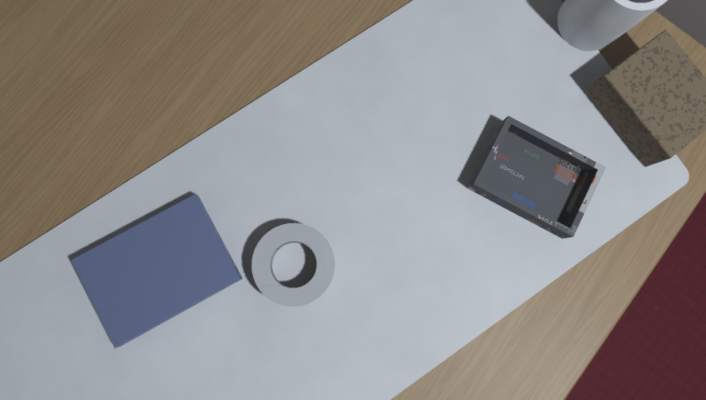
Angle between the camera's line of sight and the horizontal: 82 deg
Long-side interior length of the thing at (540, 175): 2.8 inches
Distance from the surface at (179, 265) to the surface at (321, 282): 3.9 inches
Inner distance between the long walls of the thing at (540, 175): 1.9 inches
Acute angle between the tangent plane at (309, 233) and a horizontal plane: 0 deg
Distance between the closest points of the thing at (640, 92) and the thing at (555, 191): 1.4 inches
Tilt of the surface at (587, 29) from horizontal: 87 deg
